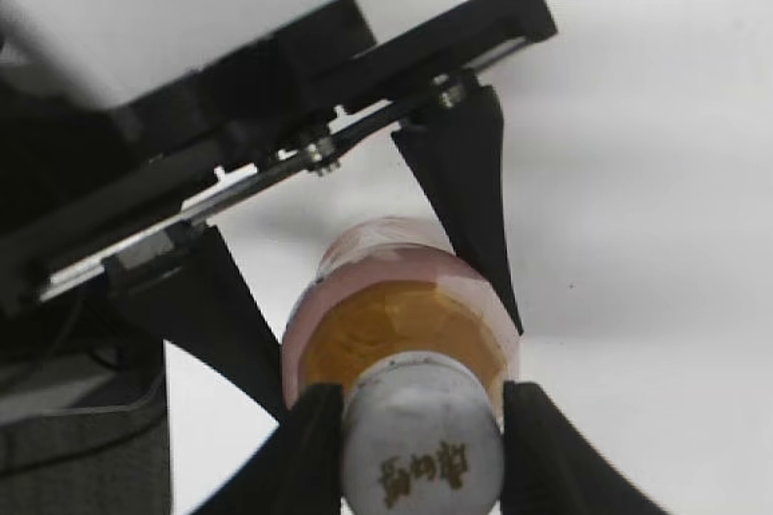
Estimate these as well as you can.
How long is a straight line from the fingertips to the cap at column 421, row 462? Roughly 1.6 cm.
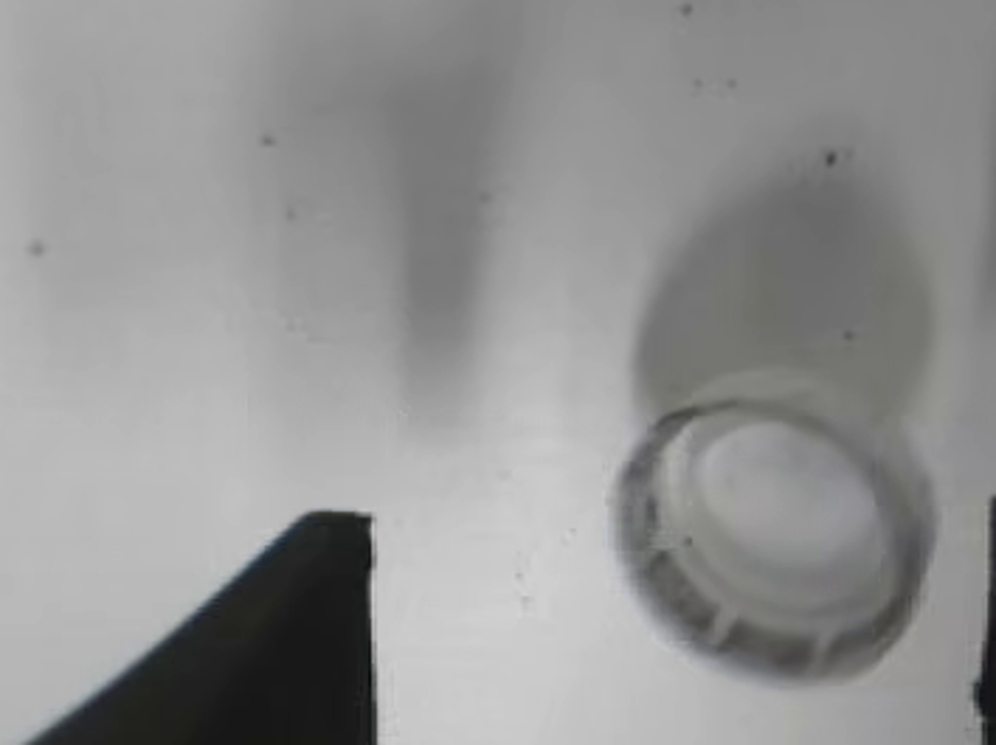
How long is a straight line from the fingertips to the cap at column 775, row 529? Roughly 2.4 cm.
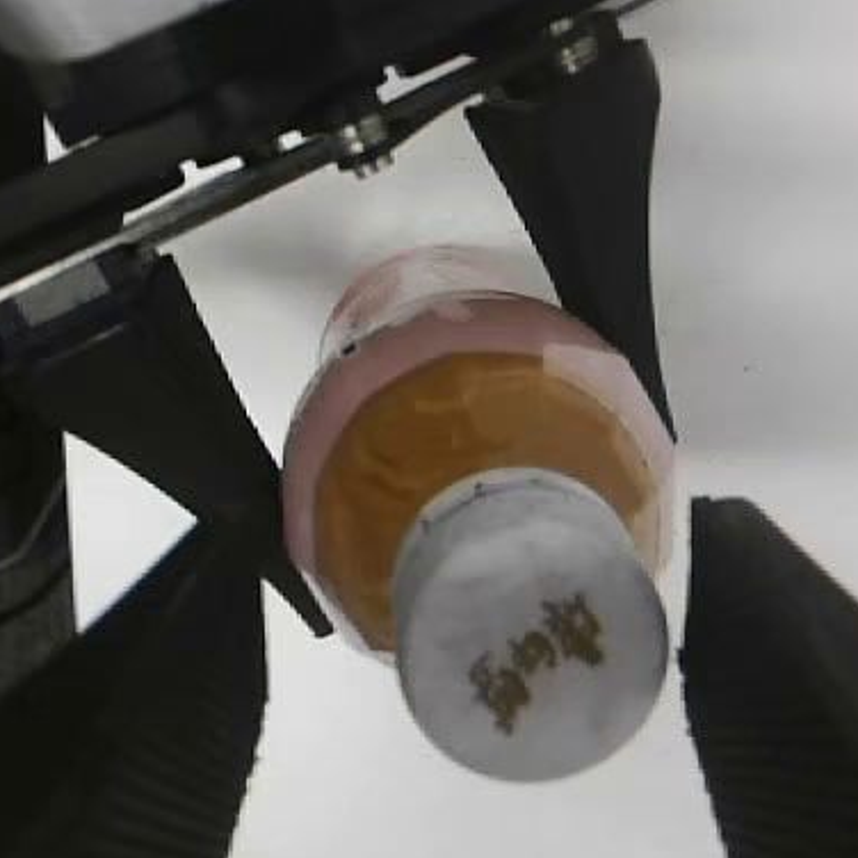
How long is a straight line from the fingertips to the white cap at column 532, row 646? Roughly 1.1 cm.
